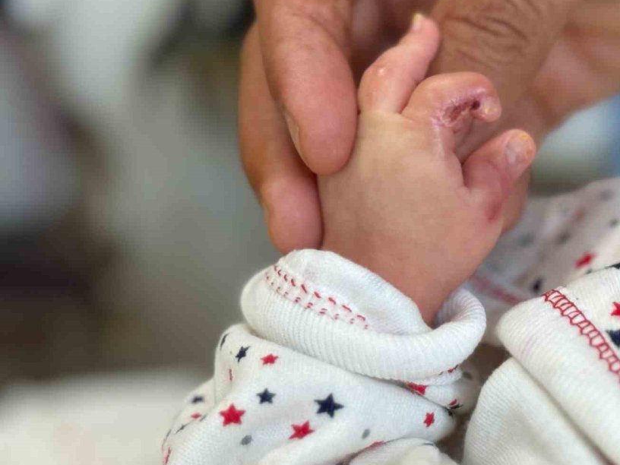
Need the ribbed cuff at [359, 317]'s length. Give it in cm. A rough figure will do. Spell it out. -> Five centimetres
